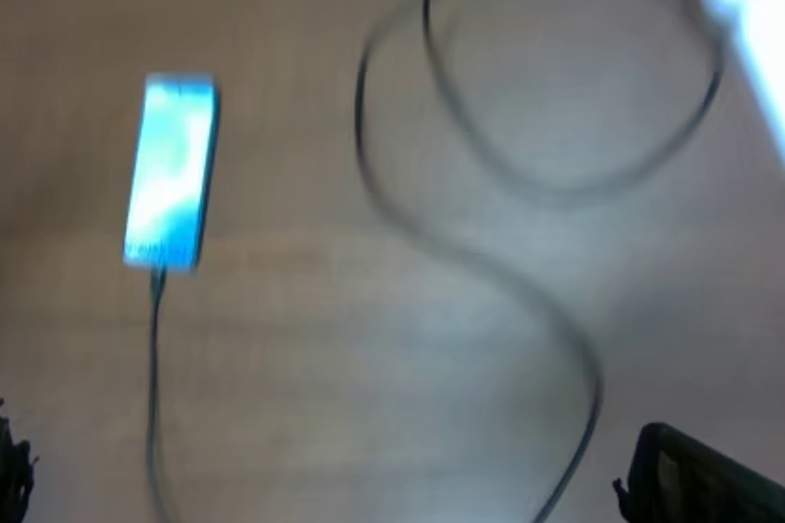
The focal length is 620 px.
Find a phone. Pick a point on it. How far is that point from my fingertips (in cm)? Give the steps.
Where the fingertips would meet: at (334, 452), depth: about 9.5 cm
Phone: at (180, 114), depth: about 53.8 cm
Forward = object depth - fingertip depth = 53.8 - 9.5 = 44.3 cm
Right of the fingertips: about -13.6 cm
Down from the fingertips: about -13.4 cm
Distance = sqrt(forward^2 + right^2 + down^2) = sqrt(44.3^2 + (-13.6)^2 + (-13.4)^2) = 48.2 cm
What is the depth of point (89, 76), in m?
0.58
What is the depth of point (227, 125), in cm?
53.2
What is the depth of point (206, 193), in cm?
52.9
